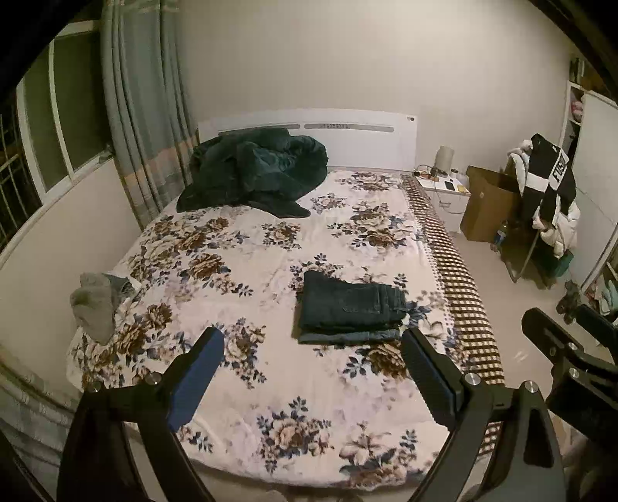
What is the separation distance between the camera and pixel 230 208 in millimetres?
1245

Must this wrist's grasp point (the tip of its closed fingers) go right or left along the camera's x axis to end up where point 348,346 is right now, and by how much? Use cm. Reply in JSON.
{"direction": "right", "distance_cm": 10.2}

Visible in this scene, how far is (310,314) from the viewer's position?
0.669 metres

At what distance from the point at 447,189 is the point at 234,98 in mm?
1813

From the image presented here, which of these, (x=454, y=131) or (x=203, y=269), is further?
(x=454, y=131)

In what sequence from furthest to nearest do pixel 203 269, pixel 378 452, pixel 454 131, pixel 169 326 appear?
pixel 454 131 → pixel 203 269 → pixel 169 326 → pixel 378 452

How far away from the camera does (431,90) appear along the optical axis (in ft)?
4.340

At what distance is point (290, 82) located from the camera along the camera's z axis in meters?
1.390

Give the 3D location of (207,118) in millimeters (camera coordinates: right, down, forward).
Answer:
(-885, -1195, 1562)

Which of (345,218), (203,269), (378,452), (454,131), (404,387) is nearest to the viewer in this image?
(378,452)

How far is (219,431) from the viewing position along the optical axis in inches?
19.08

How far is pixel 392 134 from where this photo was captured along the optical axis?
1572mm

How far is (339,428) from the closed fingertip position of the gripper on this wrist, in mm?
560

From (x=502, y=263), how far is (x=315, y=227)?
174.6 cm

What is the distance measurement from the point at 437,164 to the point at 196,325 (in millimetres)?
2059

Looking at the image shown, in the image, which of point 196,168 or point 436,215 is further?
point 196,168

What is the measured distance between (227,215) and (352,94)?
1.286 m

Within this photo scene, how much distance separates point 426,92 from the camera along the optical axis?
133.7 cm

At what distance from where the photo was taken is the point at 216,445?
45.3 cm

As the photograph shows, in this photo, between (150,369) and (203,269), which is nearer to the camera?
(150,369)

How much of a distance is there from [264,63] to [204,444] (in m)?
2.160

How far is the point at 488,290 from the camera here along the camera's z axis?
1.407 m

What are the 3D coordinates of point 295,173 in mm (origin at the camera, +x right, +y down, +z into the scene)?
(-111, -546, 1381)

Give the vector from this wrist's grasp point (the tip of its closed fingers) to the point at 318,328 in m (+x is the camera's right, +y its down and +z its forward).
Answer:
(0.014, 0.159, 0.543)

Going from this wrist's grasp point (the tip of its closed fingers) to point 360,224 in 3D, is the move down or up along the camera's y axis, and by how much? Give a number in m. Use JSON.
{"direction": "up", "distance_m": 0.218}

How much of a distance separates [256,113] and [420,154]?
1377 millimetres

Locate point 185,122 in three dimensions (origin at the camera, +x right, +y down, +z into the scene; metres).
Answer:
(-1.050, -1.143, 1.487)
